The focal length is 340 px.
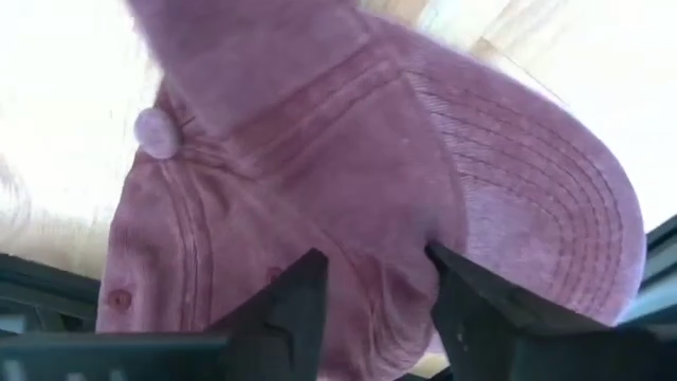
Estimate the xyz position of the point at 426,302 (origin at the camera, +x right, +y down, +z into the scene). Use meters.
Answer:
(0.025, 0.031, 0.099)

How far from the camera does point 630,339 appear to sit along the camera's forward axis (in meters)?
0.039

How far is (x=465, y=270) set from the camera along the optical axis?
83 millimetres

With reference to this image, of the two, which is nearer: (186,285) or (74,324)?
(186,285)

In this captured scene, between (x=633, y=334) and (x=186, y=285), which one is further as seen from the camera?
(x=186, y=285)

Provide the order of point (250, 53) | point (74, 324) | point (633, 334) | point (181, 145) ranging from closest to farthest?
point (633, 334)
point (250, 53)
point (181, 145)
point (74, 324)

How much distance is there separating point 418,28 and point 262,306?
9.1 centimetres

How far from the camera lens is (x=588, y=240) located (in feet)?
0.370

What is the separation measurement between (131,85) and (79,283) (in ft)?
0.365

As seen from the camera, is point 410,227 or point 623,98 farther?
point 623,98

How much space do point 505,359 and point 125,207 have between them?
13.3 cm

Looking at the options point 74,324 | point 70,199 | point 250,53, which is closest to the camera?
point 250,53

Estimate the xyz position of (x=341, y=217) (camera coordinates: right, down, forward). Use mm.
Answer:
(0, 7, 104)

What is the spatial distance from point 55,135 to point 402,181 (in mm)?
127

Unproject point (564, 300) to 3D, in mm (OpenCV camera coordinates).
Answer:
(77, 36, 117)

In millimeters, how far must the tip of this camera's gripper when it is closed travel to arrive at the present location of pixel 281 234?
31

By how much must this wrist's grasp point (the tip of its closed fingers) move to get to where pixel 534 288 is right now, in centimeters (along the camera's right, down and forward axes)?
(5.4, 1.2, 0.3)

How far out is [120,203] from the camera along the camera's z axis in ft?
0.429

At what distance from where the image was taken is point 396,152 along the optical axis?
0.098 meters

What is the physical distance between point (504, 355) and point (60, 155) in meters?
0.160

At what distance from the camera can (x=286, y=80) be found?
0.098 meters

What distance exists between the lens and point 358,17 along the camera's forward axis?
0.092m

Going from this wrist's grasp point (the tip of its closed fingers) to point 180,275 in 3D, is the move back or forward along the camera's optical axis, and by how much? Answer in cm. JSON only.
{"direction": "forward", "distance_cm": 2.3}

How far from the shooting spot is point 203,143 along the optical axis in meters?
0.115

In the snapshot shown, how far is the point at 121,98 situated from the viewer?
0.385 ft

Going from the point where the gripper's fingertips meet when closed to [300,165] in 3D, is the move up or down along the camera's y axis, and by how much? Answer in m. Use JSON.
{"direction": "up", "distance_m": 0.028}

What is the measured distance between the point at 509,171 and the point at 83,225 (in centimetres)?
17.4
